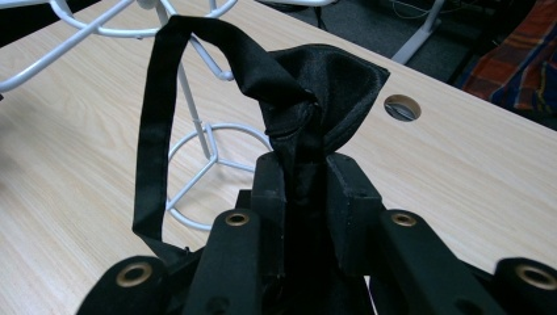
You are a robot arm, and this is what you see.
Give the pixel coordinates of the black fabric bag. (x=322, y=85)
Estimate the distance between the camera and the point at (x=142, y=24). 485 millimeters
